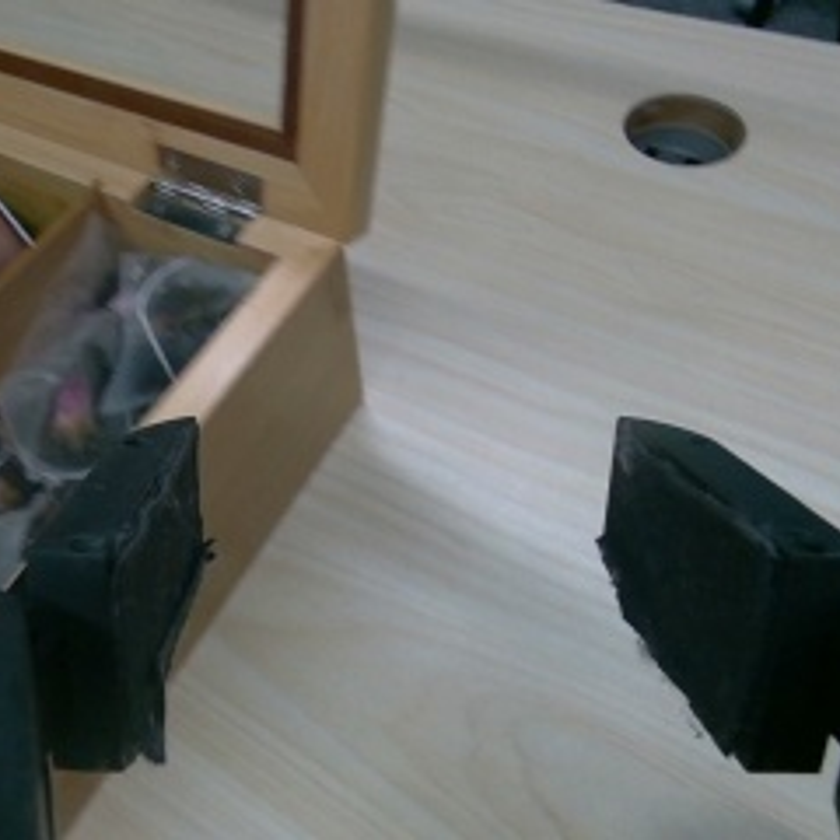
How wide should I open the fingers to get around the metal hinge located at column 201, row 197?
2.0 cm
